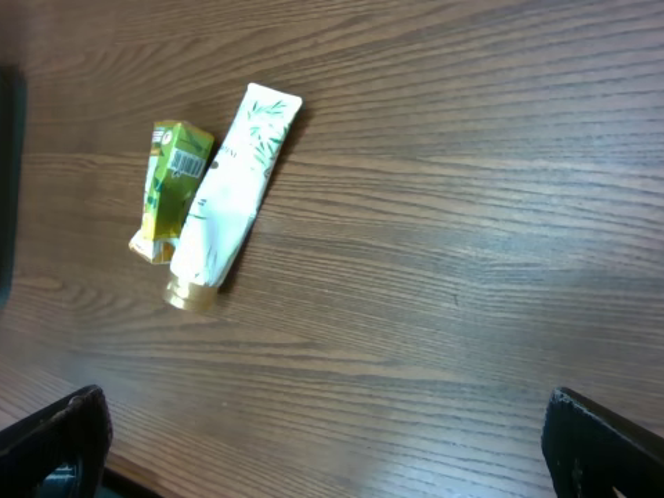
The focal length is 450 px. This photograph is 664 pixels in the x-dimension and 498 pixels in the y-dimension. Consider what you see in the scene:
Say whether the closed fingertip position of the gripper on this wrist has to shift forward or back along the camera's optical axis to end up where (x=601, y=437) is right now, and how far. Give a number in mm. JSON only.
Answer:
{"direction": "back", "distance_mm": 19}

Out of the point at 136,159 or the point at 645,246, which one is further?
the point at 136,159

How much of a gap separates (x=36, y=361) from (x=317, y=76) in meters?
0.52

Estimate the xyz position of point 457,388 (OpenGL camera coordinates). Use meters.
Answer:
(0.095, -0.106, -0.343)

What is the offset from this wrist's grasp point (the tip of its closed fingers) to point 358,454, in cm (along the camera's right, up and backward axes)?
(2.5, -13.9, -28.3)

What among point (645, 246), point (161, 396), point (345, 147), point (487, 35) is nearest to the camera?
point (645, 246)

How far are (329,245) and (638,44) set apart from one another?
10.23 inches

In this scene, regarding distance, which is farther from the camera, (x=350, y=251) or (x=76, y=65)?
(x=76, y=65)

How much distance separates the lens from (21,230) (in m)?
0.60

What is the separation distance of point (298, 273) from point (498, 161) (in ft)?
0.63

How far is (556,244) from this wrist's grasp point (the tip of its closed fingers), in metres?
0.27

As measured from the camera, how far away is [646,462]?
66 mm

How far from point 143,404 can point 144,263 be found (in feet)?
0.51

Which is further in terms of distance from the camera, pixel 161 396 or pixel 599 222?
pixel 161 396

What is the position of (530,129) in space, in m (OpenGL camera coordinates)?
(0.142, 0.086, -0.322)

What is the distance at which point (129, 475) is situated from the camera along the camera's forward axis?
500 millimetres

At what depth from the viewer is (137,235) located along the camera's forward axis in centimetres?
42.7

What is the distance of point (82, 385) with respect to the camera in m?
0.54

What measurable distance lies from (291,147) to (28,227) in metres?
0.42

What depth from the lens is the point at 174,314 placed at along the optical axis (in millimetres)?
472

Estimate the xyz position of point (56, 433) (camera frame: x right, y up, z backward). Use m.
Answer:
(-0.047, -0.032, -0.075)

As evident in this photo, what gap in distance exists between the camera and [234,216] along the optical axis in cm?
40.4

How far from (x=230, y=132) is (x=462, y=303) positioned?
246 millimetres

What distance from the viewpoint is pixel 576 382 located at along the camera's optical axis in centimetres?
30.8

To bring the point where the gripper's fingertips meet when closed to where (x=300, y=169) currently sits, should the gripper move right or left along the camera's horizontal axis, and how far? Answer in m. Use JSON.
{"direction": "left", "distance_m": 0.026}

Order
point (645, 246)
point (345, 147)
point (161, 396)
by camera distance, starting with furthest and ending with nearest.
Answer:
point (161, 396)
point (345, 147)
point (645, 246)

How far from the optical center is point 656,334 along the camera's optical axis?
0.945ft
